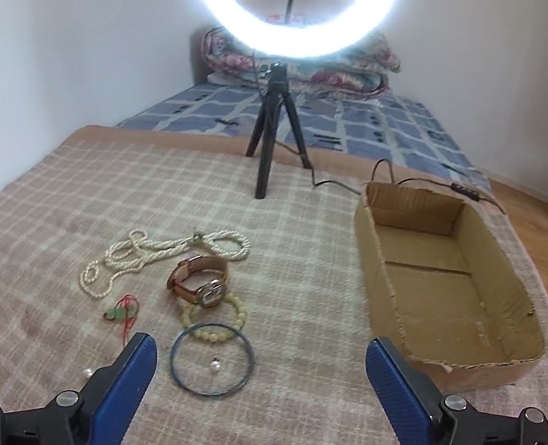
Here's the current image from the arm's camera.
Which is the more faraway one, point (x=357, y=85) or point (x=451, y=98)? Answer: point (x=451, y=98)
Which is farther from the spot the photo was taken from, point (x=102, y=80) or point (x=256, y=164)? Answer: point (x=102, y=80)
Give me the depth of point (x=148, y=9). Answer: 72.6 centimeters
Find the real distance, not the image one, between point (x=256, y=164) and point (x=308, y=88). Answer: 72.7 centimeters
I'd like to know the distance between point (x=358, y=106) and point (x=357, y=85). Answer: 9.4 centimeters
